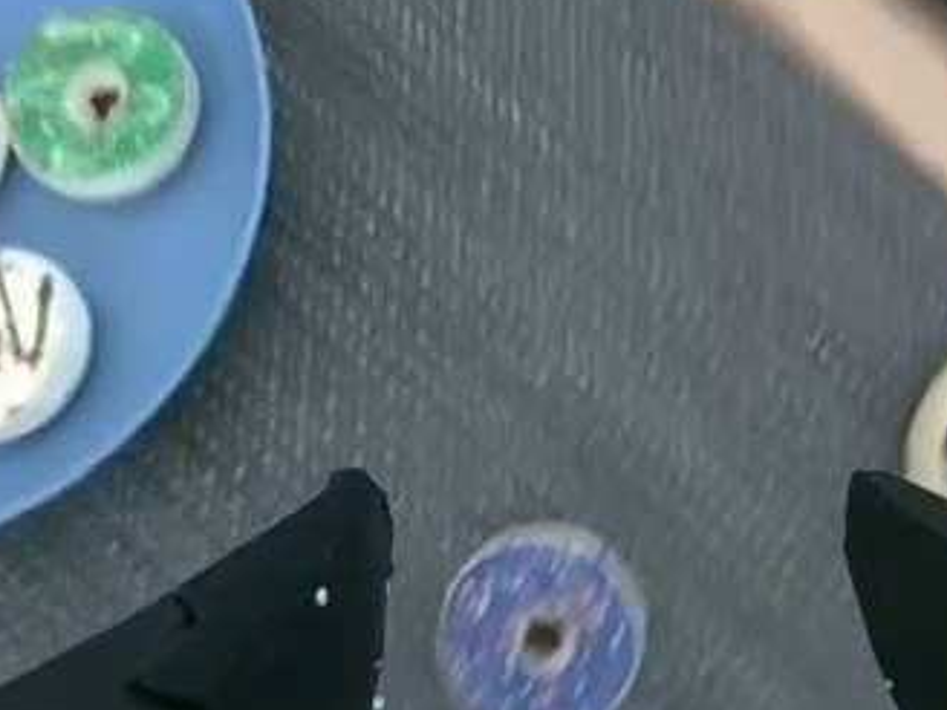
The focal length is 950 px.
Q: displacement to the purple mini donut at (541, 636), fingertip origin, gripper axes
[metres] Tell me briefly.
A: Move the gripper 0.010 m left, 0.088 m down and 0.093 m forward.
